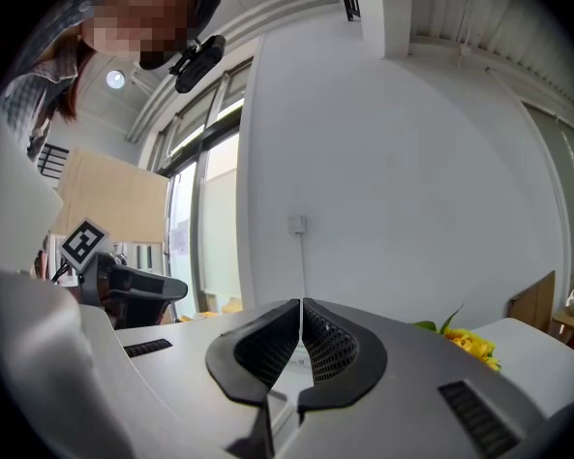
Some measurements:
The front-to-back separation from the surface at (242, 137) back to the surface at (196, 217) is 0.66 meters.
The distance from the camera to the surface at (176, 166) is 1.94 meters.
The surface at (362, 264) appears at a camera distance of 0.56 meters.
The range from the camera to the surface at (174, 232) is 1.82 meters.
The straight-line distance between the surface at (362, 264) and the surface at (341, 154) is 0.53 meters.
